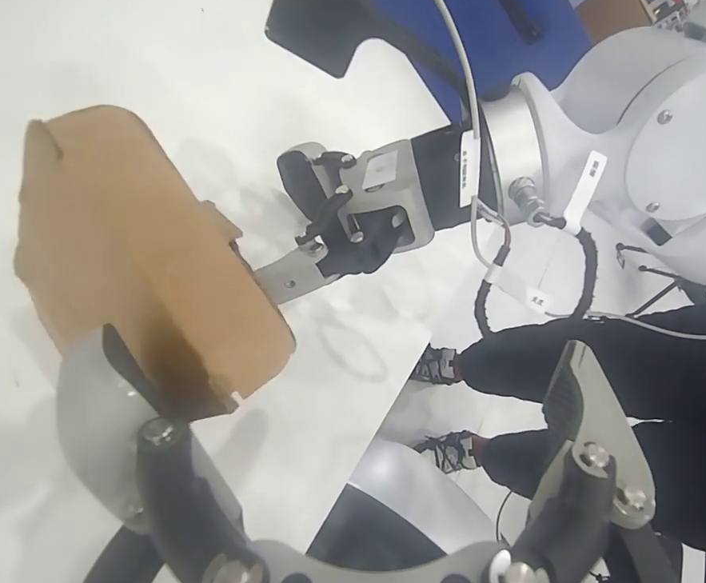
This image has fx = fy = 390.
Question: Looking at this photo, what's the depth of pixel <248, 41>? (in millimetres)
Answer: 348 mm

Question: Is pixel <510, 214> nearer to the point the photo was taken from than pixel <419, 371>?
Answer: Yes

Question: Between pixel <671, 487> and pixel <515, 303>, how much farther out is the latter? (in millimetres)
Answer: 1170 mm

